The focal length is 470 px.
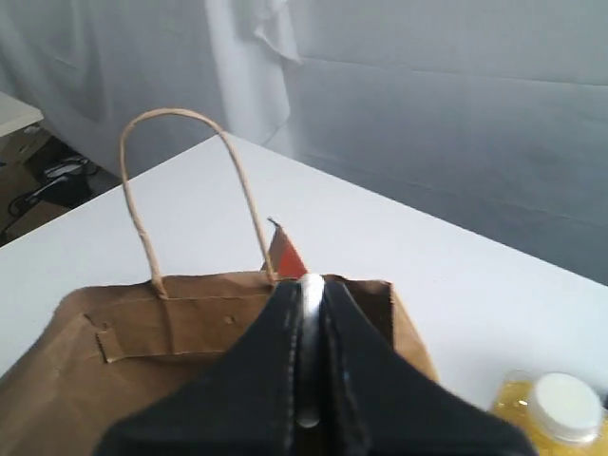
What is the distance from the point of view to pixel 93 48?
1.658 metres

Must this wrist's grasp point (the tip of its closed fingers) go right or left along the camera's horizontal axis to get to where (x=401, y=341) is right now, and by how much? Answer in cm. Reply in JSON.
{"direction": "right", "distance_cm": 4.8}

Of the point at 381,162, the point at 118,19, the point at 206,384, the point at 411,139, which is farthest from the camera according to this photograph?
the point at 118,19

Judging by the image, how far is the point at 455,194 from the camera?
93.6 centimetres

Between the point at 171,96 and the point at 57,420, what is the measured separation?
1238mm

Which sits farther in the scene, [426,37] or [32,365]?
[426,37]

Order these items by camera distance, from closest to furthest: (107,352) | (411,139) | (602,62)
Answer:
1. (107,352)
2. (602,62)
3. (411,139)

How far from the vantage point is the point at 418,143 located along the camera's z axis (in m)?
0.935

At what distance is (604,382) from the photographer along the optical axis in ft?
1.515

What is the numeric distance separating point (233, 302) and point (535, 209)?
71.8 cm

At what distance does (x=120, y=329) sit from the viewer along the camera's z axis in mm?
288

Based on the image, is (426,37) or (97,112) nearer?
(426,37)

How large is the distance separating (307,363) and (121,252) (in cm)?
65.7

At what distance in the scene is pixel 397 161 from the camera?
996 millimetres

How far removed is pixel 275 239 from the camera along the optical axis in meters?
0.465

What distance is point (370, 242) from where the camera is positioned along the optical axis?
0.658 meters

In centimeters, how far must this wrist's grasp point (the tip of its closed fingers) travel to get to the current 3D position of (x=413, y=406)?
5.9

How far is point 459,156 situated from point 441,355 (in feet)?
1.581

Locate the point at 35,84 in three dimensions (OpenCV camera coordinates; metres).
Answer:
(-1.306, -0.608, 2.306)

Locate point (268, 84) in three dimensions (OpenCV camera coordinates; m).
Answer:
(-0.085, -0.303, 1.138)

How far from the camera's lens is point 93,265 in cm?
68.3

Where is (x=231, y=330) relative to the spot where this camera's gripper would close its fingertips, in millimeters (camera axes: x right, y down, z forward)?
(-46, 41, 170)

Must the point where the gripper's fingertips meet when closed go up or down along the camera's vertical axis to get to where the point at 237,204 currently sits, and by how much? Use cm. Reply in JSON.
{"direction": "up", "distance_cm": 4.0}

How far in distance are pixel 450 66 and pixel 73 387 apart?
0.742 metres

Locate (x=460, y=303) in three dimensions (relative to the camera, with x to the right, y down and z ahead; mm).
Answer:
(186, 112, 557)

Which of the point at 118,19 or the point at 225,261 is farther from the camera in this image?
the point at 118,19

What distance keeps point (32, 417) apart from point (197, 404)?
250 mm
